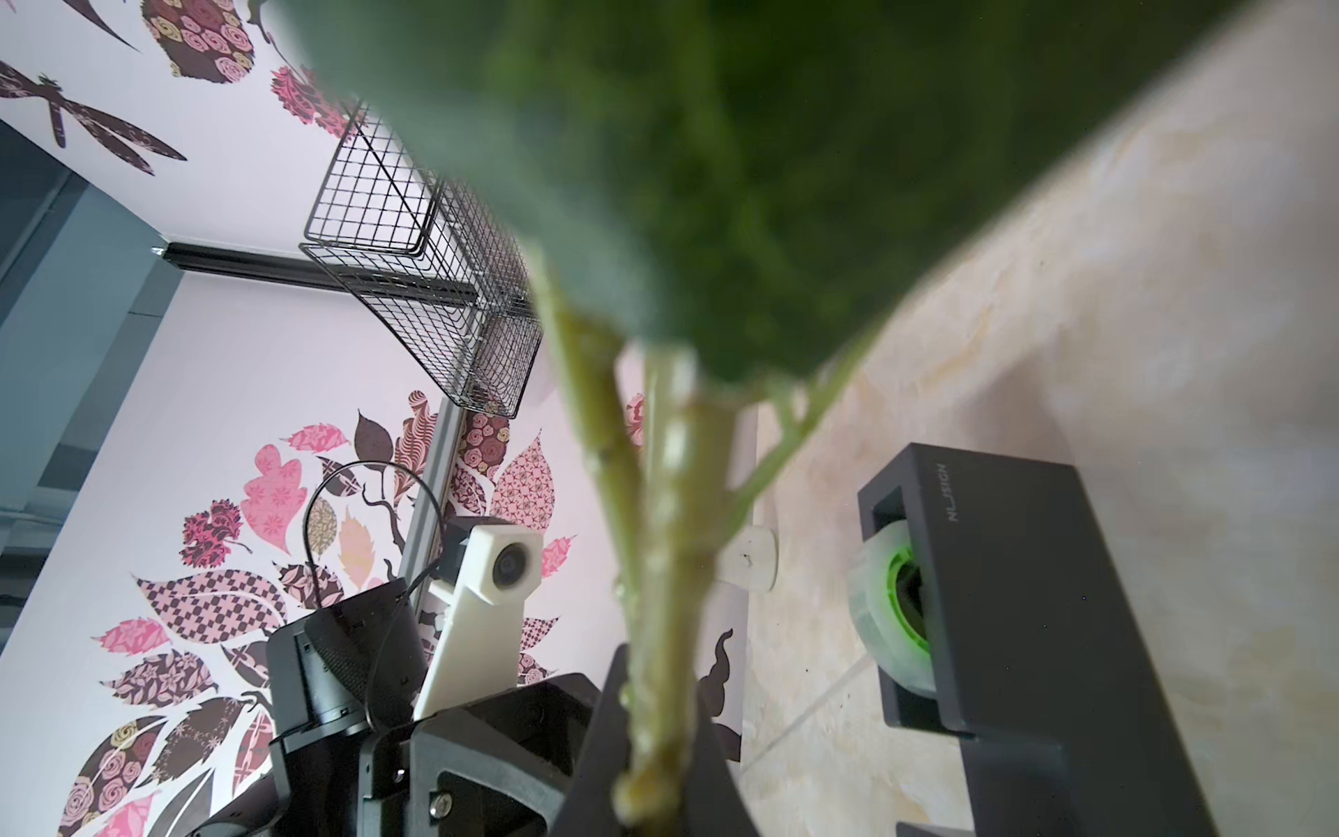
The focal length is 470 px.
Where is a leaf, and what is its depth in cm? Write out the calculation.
Position in the image: (169, 678)
Edges: (148, 658), (168, 705)
Span in pixels = sqrt((168 - 148)^2 + (705 - 658)^2) = 51 px
Actual span ≈ 6.1 cm
Depth = focal length * actual span / span in pixels = 470 * 6.1 / 51 = 56.2 cm
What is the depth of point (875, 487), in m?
0.193
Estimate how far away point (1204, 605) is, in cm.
12.3
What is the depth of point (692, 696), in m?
0.067
